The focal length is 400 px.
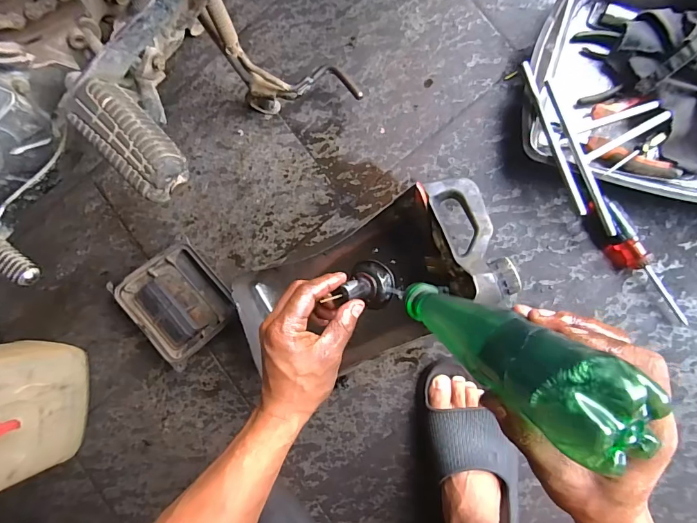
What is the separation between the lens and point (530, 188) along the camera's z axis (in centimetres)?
51.8

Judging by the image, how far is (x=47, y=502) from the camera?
656 mm

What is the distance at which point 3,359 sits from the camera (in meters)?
0.521

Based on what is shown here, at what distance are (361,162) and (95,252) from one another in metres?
0.437

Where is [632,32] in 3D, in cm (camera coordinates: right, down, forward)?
(33.6, -26.8, 46.9)

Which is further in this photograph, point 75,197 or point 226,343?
point 75,197

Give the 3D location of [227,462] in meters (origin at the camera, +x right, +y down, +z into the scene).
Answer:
(-0.102, 0.170, 0.333)

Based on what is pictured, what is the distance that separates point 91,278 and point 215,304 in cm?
21.4

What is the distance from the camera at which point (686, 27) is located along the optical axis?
447mm

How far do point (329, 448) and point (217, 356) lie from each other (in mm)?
214

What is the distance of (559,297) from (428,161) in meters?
0.251

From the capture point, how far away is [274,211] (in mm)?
593

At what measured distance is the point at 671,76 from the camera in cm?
44.5

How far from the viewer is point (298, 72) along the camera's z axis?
23.48 inches

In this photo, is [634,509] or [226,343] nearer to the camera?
[634,509]

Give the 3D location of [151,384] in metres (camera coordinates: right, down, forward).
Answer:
(-0.299, 0.190, 0.619)

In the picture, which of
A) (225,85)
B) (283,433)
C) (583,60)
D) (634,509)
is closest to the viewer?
(634,509)

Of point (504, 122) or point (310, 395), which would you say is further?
point (504, 122)

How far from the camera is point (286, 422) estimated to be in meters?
0.345

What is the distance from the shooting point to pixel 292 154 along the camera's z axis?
591mm

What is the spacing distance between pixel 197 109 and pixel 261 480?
52.4cm

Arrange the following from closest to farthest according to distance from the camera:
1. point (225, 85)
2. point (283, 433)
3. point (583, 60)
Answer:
point (283, 433) < point (583, 60) < point (225, 85)

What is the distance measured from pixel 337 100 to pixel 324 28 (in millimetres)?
103
